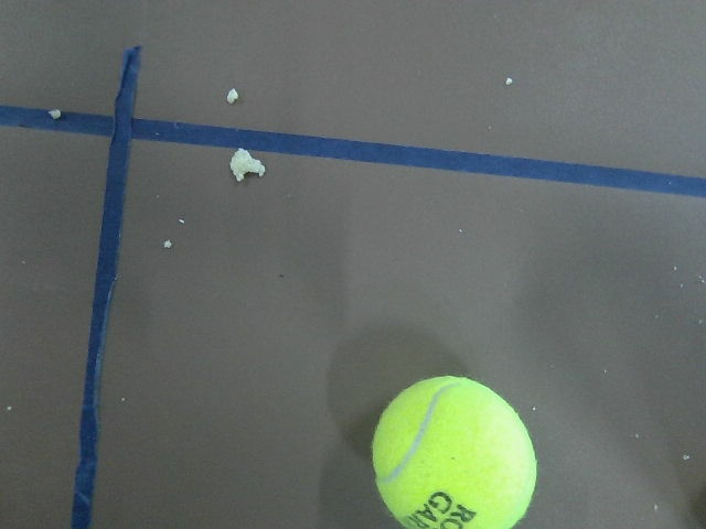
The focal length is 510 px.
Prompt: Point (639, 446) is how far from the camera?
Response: Roughly 25.5 cm

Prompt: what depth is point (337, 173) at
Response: Roughly 24.8 cm

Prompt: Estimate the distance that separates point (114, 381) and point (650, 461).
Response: Roughly 26.6 cm

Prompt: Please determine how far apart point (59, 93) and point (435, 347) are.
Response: Roughly 21.7 cm

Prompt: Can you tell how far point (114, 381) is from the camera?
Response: Roughly 24.3 cm

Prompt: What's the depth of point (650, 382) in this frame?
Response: Roughly 25.6 cm

